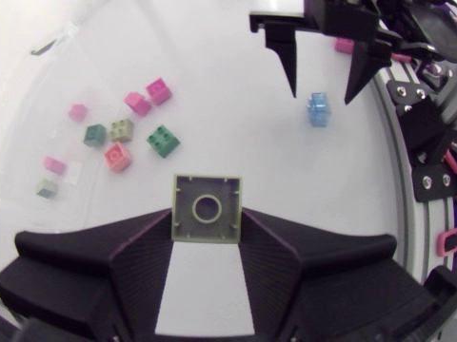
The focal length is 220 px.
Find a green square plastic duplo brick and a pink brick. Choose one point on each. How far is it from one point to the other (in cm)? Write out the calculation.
Green square plastic duplo brick: pixel (162, 141), depth ≈ 27.8 cm
Pink brick: pixel (117, 157), depth ≈ 28.9 cm
Offset across the image ≈ 7.2 cm
Depth offset = 28.9 - 27.8 = 1.1 cm
Total distance = √(offset across the image² + depth offset²) = √(7.2² + 1.1²) = 7.3 cm
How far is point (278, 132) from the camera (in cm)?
25.8
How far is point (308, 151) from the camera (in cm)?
23.8
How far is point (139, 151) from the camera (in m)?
0.306
